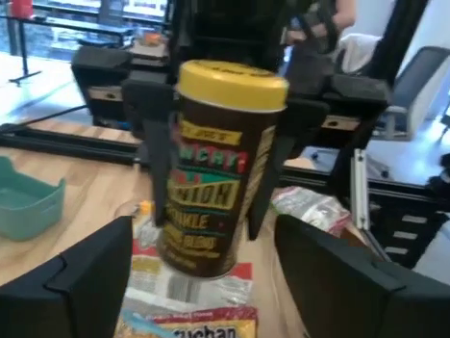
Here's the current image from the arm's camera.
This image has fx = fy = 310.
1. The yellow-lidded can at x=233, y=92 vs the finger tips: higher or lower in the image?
higher
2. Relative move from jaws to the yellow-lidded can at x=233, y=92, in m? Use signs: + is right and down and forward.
+0.010, -0.044, +0.029
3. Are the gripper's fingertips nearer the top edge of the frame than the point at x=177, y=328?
yes
